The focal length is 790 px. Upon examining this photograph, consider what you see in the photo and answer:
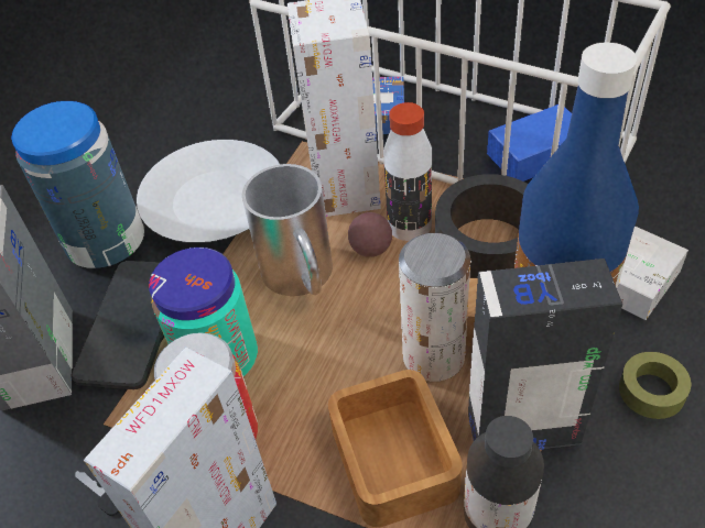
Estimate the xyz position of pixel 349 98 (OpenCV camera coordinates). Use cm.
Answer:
(-0.2, -14.7, 70.0)

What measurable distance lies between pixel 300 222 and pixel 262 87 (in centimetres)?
34.9

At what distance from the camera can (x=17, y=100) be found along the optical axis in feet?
3.226

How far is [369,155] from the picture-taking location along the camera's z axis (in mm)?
752

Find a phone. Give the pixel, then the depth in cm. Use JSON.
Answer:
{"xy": [121, 332], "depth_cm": 71.6}

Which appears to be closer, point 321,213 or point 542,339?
point 542,339

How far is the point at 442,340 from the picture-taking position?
61.8cm

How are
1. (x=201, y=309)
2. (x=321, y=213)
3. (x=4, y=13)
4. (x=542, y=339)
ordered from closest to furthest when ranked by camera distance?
(x=542, y=339), (x=201, y=309), (x=321, y=213), (x=4, y=13)

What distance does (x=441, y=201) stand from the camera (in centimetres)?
74.0

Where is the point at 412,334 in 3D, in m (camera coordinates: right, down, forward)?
(0.048, 0.056, 0.625)

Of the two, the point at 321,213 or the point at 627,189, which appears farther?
the point at 321,213

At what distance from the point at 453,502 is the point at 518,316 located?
7.35 inches

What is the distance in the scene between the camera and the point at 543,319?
49.0cm

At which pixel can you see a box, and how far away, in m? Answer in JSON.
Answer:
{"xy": [185, 453], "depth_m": 0.457}

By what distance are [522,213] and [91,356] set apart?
400 mm

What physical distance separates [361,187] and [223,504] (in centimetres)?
36.2

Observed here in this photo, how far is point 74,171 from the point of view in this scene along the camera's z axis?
0.687 metres

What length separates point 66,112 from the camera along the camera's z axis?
70.6 centimetres

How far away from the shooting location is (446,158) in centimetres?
85.3

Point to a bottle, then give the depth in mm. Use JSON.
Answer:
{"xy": [502, 476], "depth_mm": 508}
